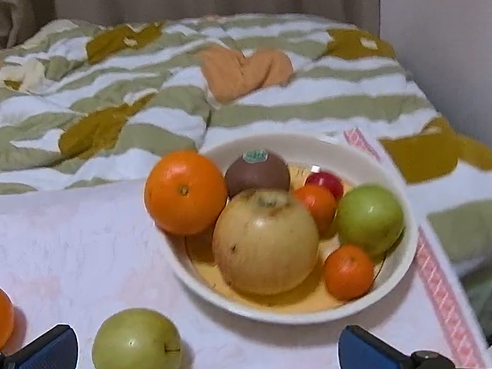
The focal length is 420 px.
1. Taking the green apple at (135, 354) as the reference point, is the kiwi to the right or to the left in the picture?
Right
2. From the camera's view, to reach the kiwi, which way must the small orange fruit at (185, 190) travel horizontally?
Right
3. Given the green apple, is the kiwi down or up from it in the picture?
Up
